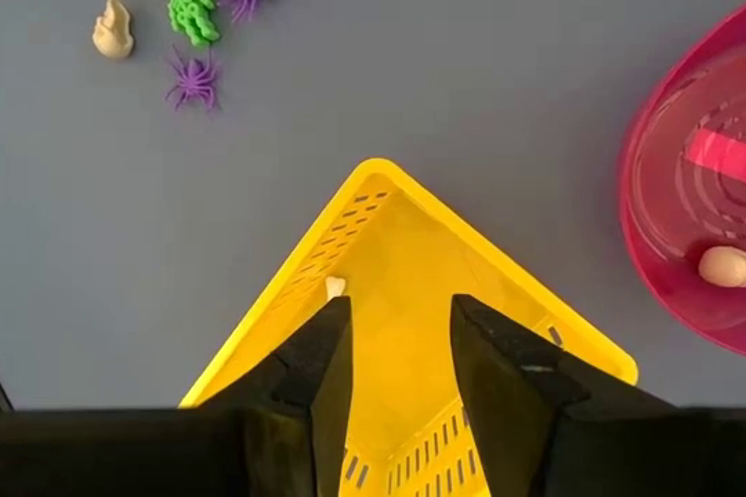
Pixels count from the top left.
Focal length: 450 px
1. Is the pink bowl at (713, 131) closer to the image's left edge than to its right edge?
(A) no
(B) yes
(A)
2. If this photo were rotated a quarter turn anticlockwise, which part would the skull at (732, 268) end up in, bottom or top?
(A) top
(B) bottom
(A)
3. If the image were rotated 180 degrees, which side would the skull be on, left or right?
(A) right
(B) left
(B)
